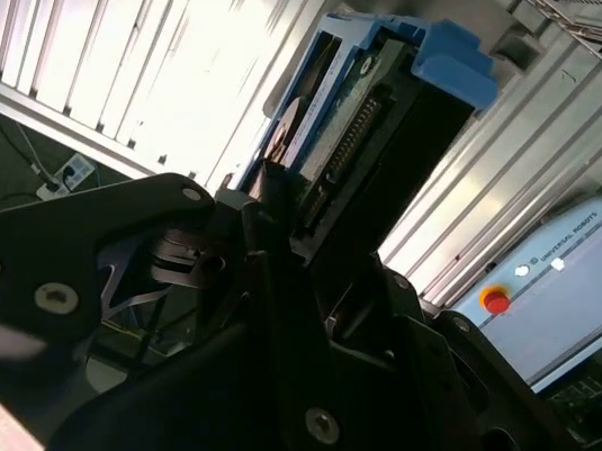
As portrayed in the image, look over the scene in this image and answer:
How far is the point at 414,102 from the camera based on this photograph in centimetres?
10.1

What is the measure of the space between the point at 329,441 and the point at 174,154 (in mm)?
511

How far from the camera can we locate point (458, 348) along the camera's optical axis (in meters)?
0.11

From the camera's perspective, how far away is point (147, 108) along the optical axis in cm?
50.7

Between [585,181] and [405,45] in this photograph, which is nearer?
[405,45]

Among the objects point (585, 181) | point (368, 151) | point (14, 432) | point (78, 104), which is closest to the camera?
point (14, 432)

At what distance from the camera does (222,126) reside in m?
0.52

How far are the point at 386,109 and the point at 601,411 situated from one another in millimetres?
2314

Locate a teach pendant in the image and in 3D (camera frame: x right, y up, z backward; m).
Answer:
(551, 305), at (0.336, -0.107, -0.608)

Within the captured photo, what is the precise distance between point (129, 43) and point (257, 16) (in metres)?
0.14

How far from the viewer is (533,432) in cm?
9.4

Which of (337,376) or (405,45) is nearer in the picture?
(337,376)

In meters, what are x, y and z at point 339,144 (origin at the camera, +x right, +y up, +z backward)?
(0.010, 0.021, -0.116)

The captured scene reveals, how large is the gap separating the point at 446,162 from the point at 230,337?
1.659 ft

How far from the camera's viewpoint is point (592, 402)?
6.116ft

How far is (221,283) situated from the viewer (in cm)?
11.2

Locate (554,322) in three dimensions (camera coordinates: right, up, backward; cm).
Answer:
(34.8, -13.4, -62.4)

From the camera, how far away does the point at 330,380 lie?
0.242 ft
